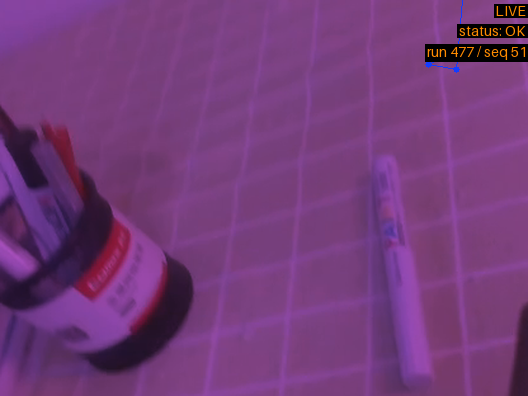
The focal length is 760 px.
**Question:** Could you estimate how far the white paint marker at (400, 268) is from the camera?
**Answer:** Maybe 377 millimetres.

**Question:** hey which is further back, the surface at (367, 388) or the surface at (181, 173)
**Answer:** The more distant is the surface at (181, 173).

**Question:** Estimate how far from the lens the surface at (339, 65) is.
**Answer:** 547 millimetres or so.

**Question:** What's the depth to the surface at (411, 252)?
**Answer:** The depth is 390 millimetres.

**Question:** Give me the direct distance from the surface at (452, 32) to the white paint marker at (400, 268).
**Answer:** About 196 millimetres, straight-line.

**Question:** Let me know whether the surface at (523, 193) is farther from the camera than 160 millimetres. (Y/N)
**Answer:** Y

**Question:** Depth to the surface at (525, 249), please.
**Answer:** The depth is 363 millimetres.

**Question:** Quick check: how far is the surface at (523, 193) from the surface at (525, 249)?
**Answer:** 35 millimetres

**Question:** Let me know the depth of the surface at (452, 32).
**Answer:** 500 millimetres from the camera.

